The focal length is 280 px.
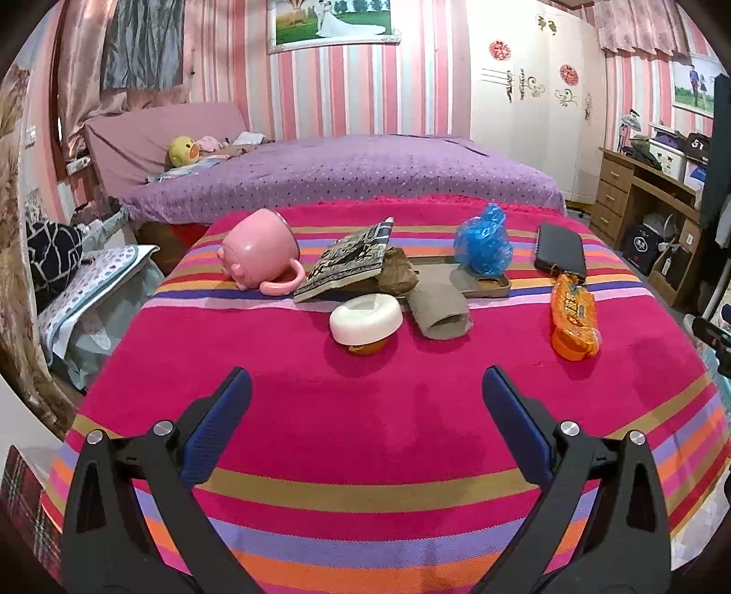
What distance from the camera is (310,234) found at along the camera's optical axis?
392 millimetres

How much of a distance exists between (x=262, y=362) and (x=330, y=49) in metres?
3.068

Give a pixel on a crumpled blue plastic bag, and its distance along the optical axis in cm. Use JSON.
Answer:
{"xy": [484, 241], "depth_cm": 28.0}

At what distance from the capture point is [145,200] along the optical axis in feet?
3.252

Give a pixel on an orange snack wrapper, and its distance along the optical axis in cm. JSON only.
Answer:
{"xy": [573, 317], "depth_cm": 23.2}

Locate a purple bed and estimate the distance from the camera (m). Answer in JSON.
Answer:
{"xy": [343, 178], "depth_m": 0.960}

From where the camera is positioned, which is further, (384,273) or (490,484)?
(384,273)

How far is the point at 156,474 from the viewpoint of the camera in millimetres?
44

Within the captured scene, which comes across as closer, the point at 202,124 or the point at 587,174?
the point at 202,124

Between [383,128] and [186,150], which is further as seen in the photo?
[383,128]

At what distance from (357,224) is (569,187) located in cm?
280.1

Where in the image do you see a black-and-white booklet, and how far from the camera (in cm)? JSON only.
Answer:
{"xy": [352, 262], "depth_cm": 25.7}

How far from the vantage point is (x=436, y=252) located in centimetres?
34.9

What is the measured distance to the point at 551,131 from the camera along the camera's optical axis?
6.087 ft

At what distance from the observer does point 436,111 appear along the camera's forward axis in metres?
2.397

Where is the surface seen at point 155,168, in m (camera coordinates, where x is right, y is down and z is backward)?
(-1.328, -0.771, -1.290)

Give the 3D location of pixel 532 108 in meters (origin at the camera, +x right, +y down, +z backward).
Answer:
(1.468, -1.602, -1.768)

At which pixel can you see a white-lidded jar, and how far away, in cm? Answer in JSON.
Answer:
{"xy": [365, 322], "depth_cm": 21.5}

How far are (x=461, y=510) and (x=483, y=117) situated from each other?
8.358 feet

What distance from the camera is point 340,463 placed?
14.8 centimetres

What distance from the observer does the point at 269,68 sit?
2120 mm

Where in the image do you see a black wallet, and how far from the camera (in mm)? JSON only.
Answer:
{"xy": [559, 254], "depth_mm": 325}

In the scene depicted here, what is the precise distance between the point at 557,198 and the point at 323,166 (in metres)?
0.967
